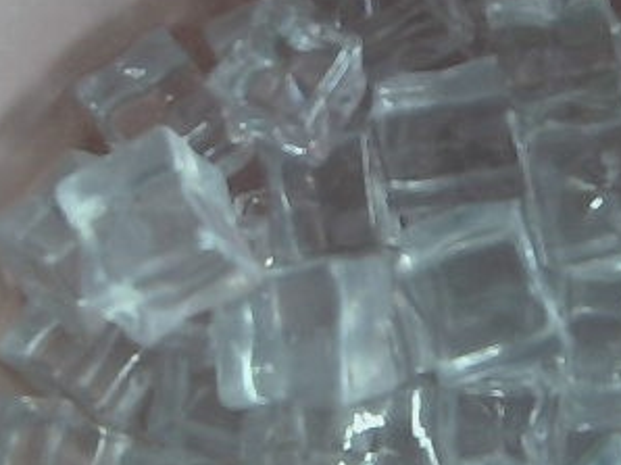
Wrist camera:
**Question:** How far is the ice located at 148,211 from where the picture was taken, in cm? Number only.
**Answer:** 14.4

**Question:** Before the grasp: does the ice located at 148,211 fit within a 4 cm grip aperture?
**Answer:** yes

